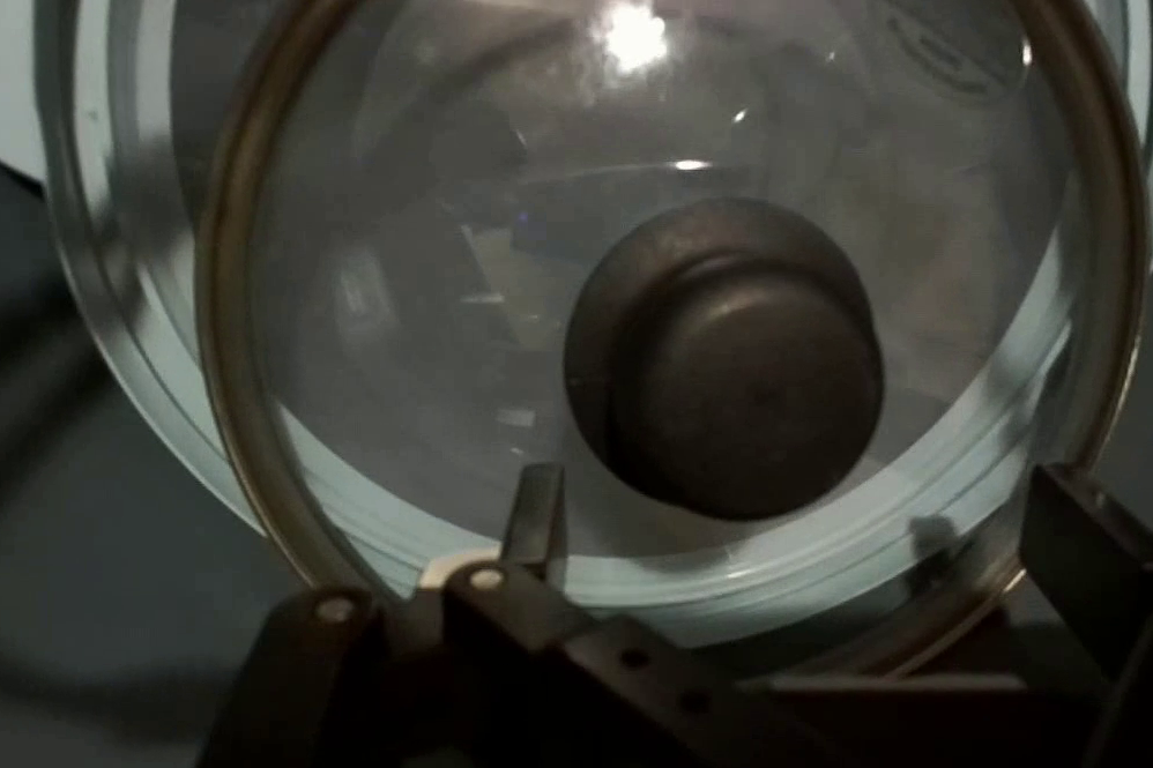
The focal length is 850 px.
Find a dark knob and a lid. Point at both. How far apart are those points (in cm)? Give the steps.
Dark knob: at (723, 348), depth: about 13.5 cm
Lid: at (774, 169), depth: about 16.9 cm
Offset in the image plane: about 4.1 cm
Depth offset = 16.9 - 13.5 = 3.4 cm
Distance = sqrt(offset in the image plane^2 + depth offset^2) = sqrt(4.1^2 + 3.4^2) = 5.3 cm
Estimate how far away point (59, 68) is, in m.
0.142
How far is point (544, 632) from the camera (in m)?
0.100
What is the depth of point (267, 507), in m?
0.165
